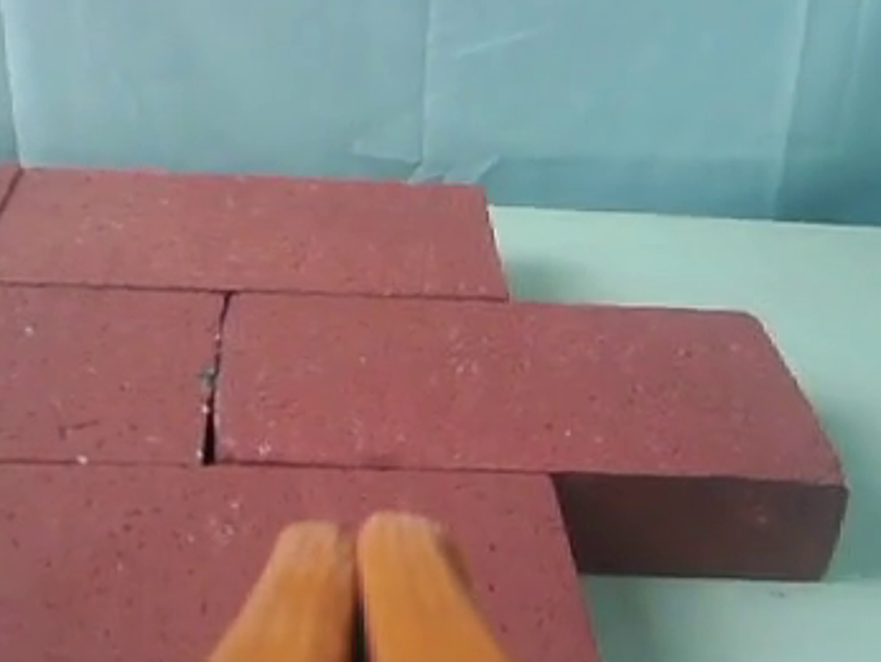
Is the brick located at [673, 429] inside 76 cm of the manipulator's finger tips? (yes/no)
Answer: yes
